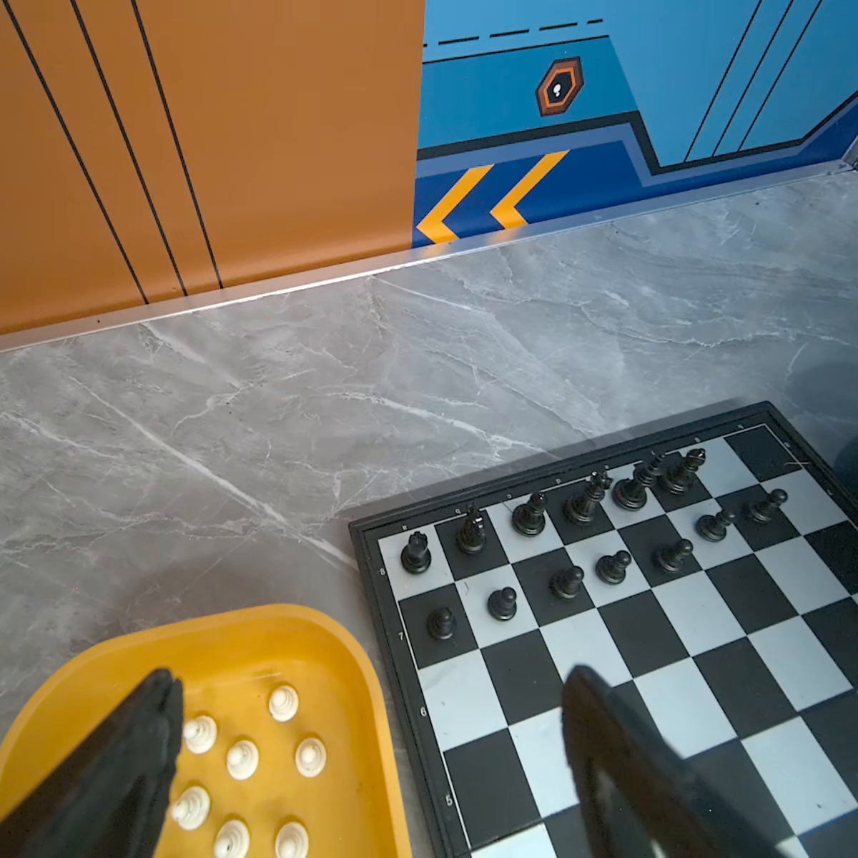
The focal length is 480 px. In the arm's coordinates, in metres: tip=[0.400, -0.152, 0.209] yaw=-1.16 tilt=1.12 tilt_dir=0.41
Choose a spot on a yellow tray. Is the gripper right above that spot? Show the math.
Yellow tray: at (248, 651)
Where the gripper would land: (367, 769)
Gap right in the image ≈ -0.061 m
Gap up in the image ≈ 0.047 m
Image right, in the arm's axes = (cos(yaw), sin(yaw)) = (cos(-1.16), sin(-1.16)) = (0.399, -0.917)
Image up, in the arm's axes = (-sin(yaw), cos(yaw)) = (0.917, 0.399)
Move = gap right * image right + gap up * image up = -0.061 * (0.399, -0.917) + 0.047 * (0.917, 0.399) = (0.019, 0.075) m
Target = tip + move = (0.400, -0.152) + (0.019, 0.075) = (0.419, -0.077) m
Length of the move = sqrt(0.019^2 + 0.075^2) = 0.077 m
Lined up (within 0.02 m)? 0.077 >= 0.02, so no
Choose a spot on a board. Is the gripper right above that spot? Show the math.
Board: at (801, 674)
Where the gripper would land: (367, 769)
Gap right in the image ≈ 0.228 m
Gap up in the image ≈ 0.035 m
Image right, in the arm's axes = (cos(yaw), sin(yaw)) = (cos(-1.16), sin(-1.16)) = (0.399, -0.917)
Image up, in the arm's axes = (-sin(yaw), cos(yaw)) = (0.917, 0.399)
Move = gap right * image right + gap up * image up = 0.228 * (0.399, -0.917) + 0.035 * (0.917, 0.399) = (0.123, -0.195) m
Target = tip + move = (0.400, -0.152) + (0.123, -0.195) = (0.523, -0.347) m
Length of the move = sqrt(0.123^2 + (-0.195)^2) = 0.231 m
Lined up (within 0.02 m)? 0.231 >= 0.02, so no
